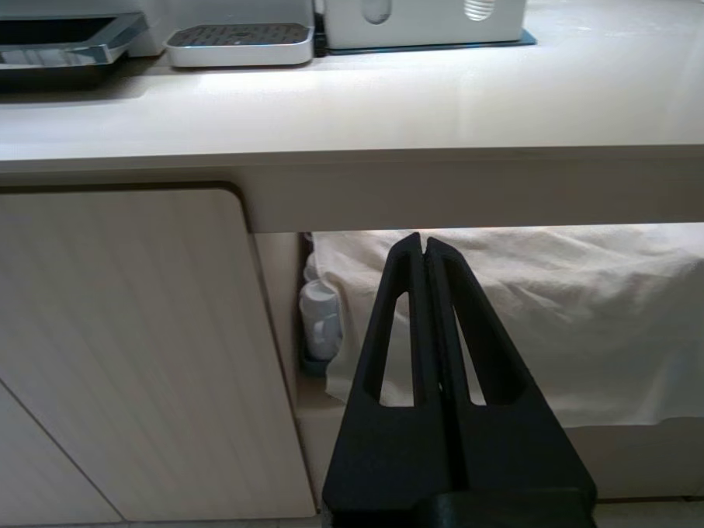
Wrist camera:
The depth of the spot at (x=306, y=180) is 20.6 inches.
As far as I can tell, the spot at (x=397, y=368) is 32.0 inches from the camera.
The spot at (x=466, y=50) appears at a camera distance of 27.7 inches.
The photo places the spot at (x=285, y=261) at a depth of 30.0 inches.
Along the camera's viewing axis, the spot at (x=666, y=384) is 31.6 inches out.
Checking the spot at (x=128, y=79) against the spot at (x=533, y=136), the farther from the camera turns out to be the spot at (x=128, y=79).
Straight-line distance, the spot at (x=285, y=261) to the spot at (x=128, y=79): 12.2 inches.
